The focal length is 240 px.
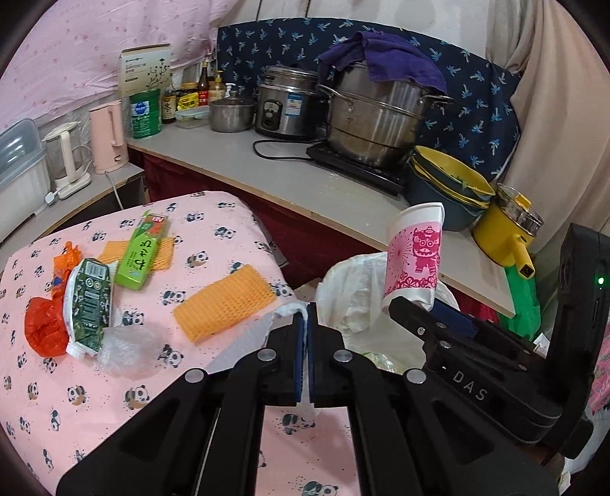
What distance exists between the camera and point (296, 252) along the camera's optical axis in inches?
26.29

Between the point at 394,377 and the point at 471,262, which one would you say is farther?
the point at 471,262

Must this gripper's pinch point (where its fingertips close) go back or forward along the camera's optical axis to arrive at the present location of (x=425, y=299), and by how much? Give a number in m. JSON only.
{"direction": "forward", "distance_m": 0.023}

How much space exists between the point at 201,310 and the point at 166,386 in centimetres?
10.9

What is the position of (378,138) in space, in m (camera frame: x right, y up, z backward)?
(0.179, 0.267, -0.512)

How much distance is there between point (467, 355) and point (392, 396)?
53 millimetres

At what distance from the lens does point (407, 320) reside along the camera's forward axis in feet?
0.477

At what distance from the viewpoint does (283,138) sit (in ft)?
2.426

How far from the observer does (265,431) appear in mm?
187

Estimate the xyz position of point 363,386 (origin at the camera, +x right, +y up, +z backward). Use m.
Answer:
(0.018, -0.043, -0.062)

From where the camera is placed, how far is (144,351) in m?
0.217

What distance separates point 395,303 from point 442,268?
0.304 metres

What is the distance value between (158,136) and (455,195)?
0.958m

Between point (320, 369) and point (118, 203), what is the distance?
0.753 meters

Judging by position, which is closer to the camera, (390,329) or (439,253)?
(439,253)

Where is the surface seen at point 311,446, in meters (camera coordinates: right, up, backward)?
(0.006, -0.207, -0.179)

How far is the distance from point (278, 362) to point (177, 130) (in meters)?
0.967

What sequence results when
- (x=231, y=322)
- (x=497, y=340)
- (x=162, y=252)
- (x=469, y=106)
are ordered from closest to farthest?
(x=497, y=340)
(x=231, y=322)
(x=162, y=252)
(x=469, y=106)

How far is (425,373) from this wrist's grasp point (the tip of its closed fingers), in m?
0.078

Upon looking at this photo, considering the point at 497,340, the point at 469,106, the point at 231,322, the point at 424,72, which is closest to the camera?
the point at 497,340

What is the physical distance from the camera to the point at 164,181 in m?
0.738

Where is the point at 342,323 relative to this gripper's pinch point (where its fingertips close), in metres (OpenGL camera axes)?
(0.081, -0.131, -0.359)

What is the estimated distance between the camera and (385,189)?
1.887ft

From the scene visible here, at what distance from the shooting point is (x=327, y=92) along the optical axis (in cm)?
50.9

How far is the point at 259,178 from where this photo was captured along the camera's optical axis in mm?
514

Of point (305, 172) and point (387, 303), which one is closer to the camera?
point (387, 303)

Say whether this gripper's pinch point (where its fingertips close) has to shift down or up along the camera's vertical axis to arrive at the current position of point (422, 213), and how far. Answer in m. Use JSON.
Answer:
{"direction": "up", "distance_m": 0.064}
